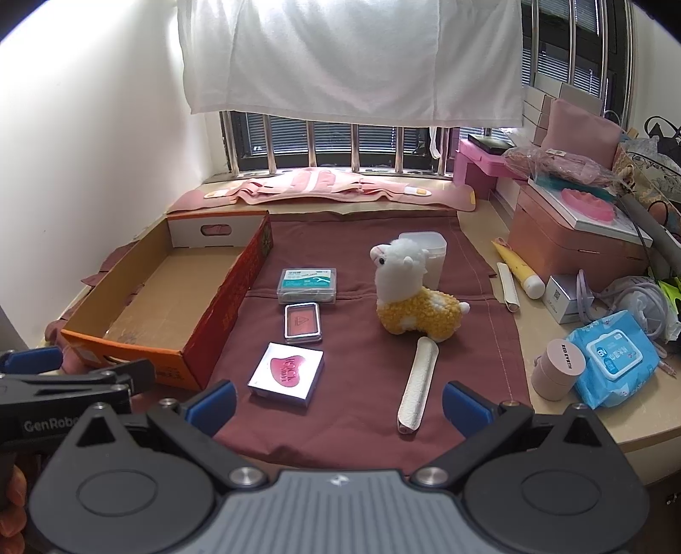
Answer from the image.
The photo places the yellow tube located at (517, 268) at a depth of 473 mm.
From the viewpoint, the maroon cloth located at (353, 238) is farther than the plush alpaca located at (409, 293) by approximately 225 mm.
Looking at the nail file located at (418, 383) and the pink storage box located at (570, 238), the camera sits closer to the nail file.
